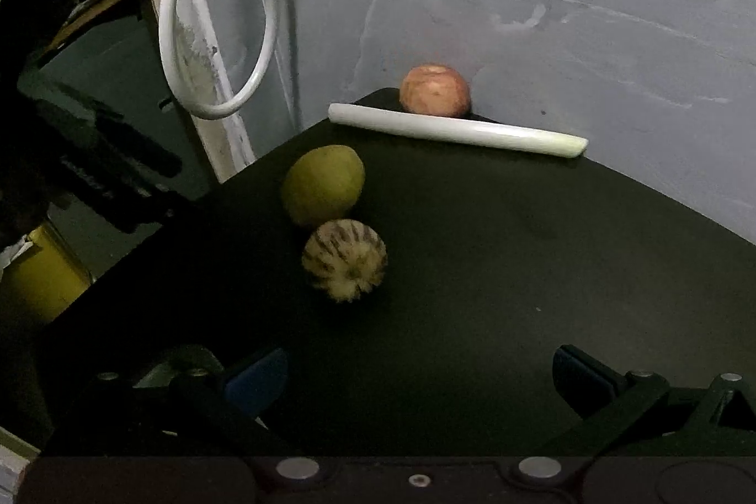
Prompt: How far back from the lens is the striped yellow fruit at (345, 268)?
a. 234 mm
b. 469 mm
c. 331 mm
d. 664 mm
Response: a.

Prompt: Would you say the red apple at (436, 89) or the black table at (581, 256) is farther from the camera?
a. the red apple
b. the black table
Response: a.

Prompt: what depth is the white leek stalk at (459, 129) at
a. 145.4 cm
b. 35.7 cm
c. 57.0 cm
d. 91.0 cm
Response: b.

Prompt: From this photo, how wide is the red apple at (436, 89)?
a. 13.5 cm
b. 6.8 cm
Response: b.

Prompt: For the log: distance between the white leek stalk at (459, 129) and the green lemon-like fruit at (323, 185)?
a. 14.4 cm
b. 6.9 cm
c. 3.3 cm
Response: a.

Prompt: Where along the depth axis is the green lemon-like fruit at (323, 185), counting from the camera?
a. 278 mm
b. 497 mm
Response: a.

